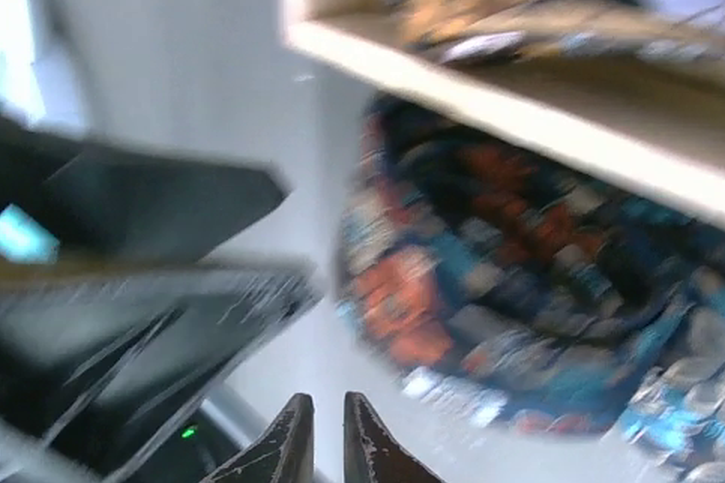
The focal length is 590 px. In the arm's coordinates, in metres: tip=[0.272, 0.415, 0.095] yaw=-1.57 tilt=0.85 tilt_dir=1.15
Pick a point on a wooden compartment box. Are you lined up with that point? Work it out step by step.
Wooden compartment box: at (718, 141)
Where the gripper would land, going straight down: (385, 367)
Gap right in the image ≈ 0.057 m
Gap up in the image ≈ 0.069 m
Image right, in the arm's axes = (cos(yaw), sin(yaw)) = (cos(-1.57), sin(-1.57)) = (0.001, -1.000)
Image up, in the arm's axes = (-sin(yaw), cos(yaw)) = (1.000, 0.001)
Move = gap right × image right + gap up × image up = 0.057 × (0.001, -1.000) + 0.069 × (1.000, 0.001) = (0.069, -0.057) m
Target = tip + move = (0.272, 0.415) + (0.069, -0.057) = (0.341, 0.358) m
Distance to move = √(0.069² + (-0.057)²) = 0.089 m
Lined up (within 0.02 m)? 0.089 ≥ 0.02, so no
